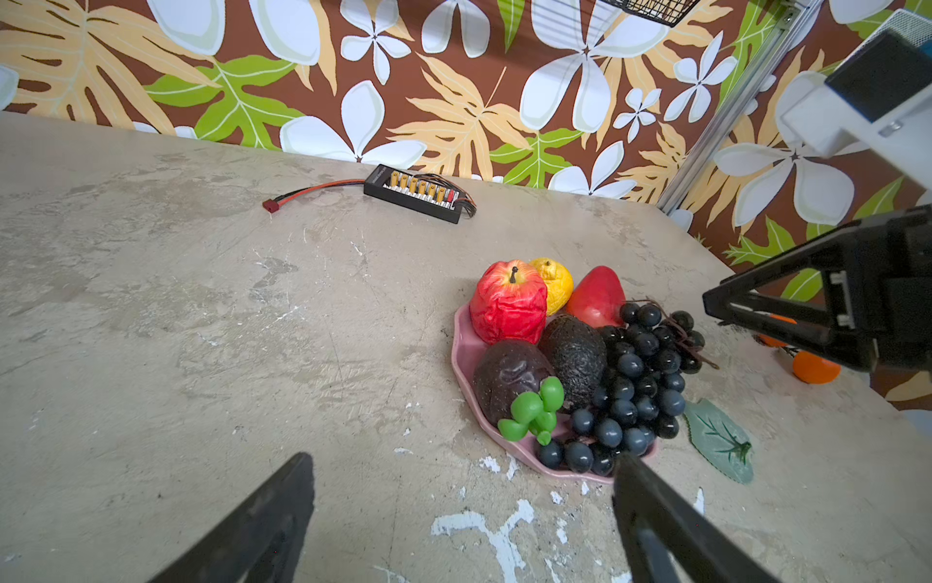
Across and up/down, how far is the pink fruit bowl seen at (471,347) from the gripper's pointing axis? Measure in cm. 0.7 to the right and 9.0 down
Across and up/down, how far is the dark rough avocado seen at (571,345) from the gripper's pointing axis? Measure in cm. 8.6 to the right and 6.9 down
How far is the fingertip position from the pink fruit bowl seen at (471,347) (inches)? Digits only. 7.9
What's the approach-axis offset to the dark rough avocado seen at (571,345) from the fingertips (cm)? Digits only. 15.3
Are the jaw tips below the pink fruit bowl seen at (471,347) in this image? yes
